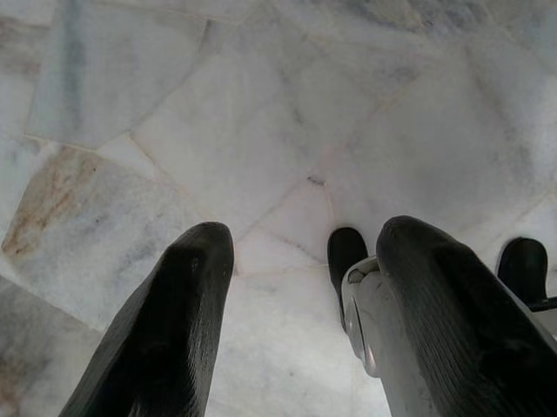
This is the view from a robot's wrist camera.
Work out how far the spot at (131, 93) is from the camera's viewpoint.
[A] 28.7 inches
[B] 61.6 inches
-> A
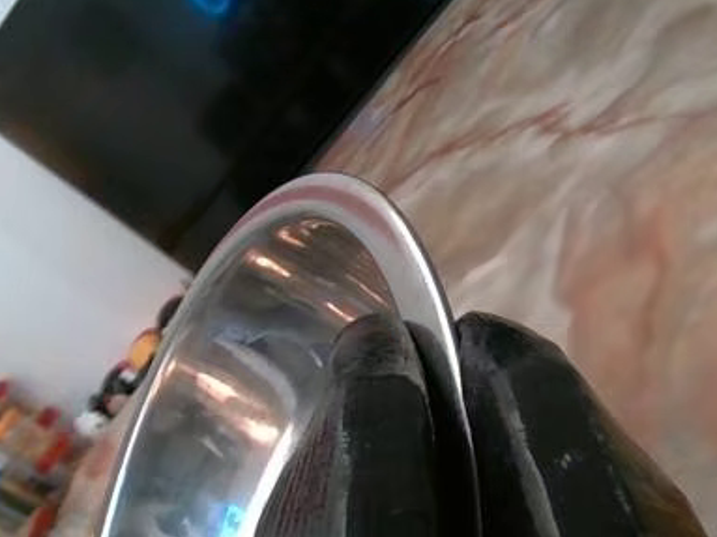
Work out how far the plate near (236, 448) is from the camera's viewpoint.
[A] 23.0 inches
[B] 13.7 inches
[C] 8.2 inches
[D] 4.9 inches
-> C
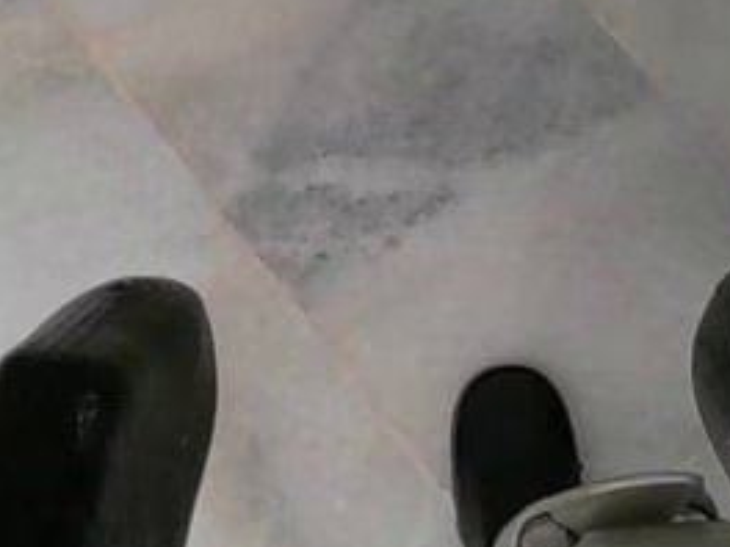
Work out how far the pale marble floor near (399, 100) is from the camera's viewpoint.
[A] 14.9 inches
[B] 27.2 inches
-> B
